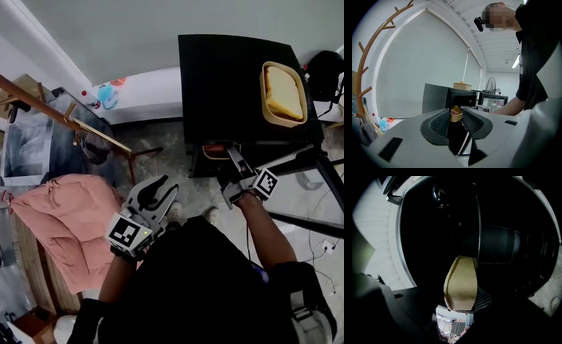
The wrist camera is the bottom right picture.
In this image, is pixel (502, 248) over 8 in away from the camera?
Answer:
Yes.
